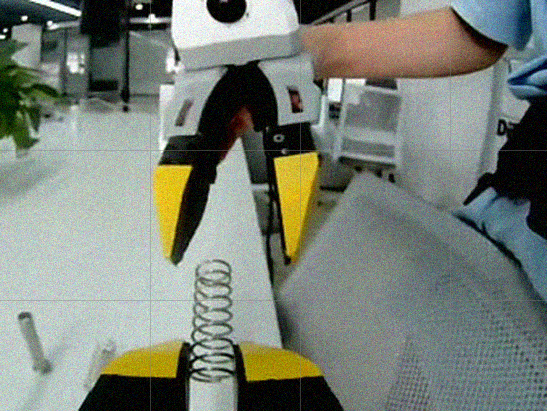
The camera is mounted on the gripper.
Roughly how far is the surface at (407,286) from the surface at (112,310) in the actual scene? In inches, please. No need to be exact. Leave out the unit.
11
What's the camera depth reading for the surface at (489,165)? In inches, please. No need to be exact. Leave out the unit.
56
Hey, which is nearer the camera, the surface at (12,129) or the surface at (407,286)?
surface at (407,286)
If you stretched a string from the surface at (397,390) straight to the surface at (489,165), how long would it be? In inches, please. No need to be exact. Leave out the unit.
63
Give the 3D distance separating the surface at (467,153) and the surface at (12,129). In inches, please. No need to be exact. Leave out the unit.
75
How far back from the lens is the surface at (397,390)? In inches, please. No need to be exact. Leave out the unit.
8
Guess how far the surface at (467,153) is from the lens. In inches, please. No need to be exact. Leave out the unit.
64
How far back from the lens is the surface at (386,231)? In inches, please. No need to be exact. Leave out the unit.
11
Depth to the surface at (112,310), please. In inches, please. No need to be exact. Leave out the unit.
12
